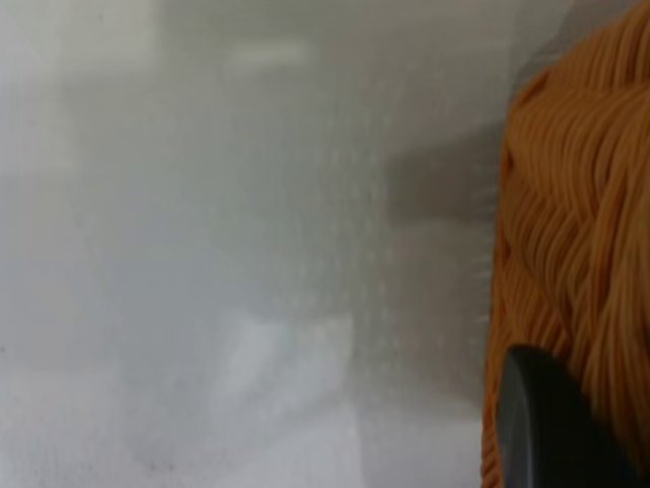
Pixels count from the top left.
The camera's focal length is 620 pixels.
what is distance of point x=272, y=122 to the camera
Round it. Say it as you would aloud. seventeen centimetres
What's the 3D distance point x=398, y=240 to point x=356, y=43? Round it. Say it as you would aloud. six centimetres
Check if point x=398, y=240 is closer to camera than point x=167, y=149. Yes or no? no
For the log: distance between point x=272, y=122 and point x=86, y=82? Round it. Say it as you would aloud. five centimetres
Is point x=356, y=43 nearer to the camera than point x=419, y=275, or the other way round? point x=356, y=43
